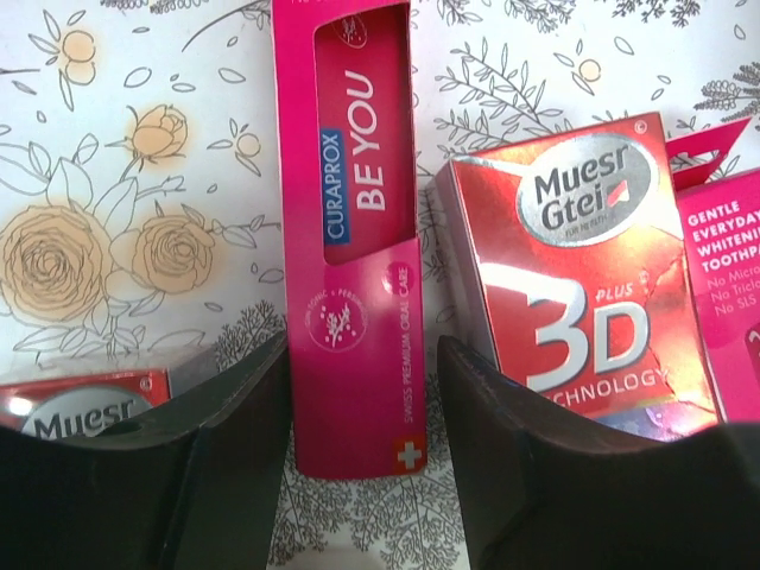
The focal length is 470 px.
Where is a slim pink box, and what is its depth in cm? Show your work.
Position in the image: (341, 50)
Edges: (284, 241), (415, 234)
Apparent span = √((415 - 284)² + (241 - 234)²) = 131 px
Physical span ≈ 3.8 cm
Depth = focal length · physical span / apparent span = 470 · 3.8 / 131 = 13.6 cm
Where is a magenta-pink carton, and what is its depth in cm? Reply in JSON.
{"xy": [719, 210], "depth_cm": 12.6}
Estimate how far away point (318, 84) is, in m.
0.129
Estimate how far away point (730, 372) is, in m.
0.127
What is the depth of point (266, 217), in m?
0.155
